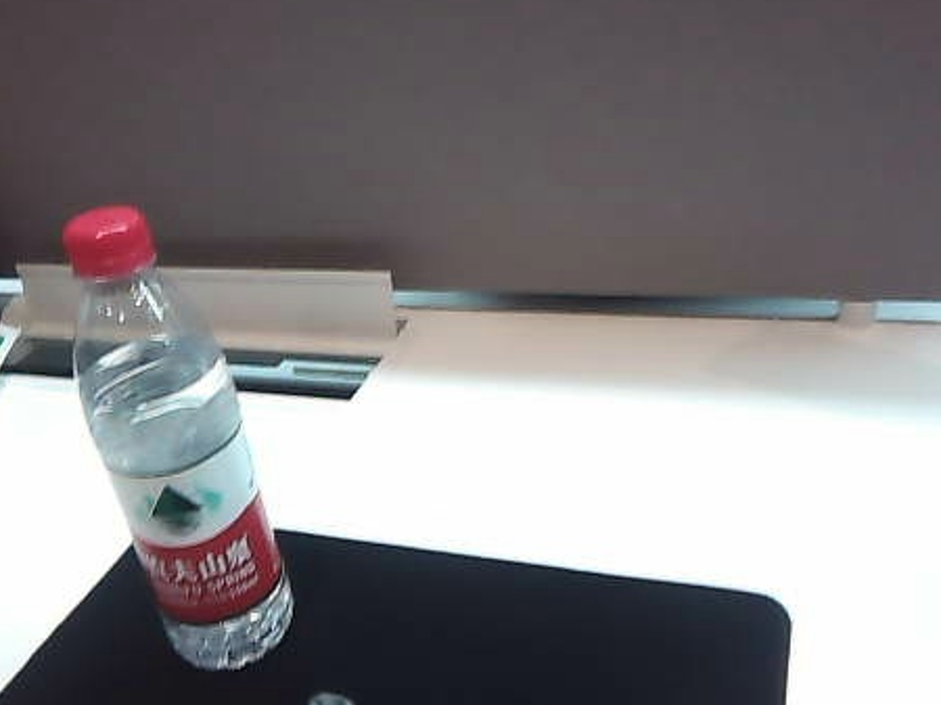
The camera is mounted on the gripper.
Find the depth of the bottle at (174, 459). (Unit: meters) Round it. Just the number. 0.40
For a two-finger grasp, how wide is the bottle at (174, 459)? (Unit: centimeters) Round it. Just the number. 6
